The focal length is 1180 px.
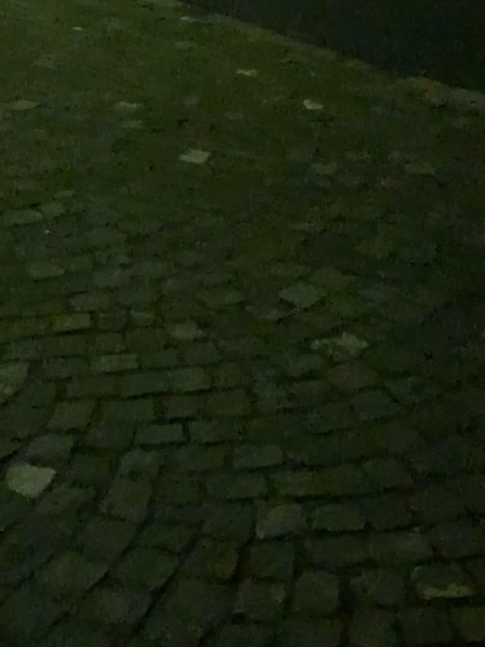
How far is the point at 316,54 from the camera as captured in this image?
4231mm

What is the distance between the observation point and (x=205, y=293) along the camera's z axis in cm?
269

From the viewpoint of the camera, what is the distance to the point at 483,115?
3718 millimetres

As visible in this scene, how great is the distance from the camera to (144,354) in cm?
247

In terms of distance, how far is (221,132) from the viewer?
3.57 m

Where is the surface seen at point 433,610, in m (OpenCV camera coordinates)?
(0.29, 0.44, 1.83)

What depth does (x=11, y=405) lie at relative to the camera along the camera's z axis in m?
2.31

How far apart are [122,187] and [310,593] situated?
163 cm

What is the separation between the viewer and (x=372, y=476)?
2.12m

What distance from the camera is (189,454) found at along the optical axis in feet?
7.09

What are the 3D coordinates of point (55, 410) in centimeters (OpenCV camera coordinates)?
(-36, 17, 229)

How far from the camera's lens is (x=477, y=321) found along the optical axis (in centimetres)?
260

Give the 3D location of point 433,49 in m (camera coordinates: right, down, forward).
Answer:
(0.69, -0.99, 4.29)
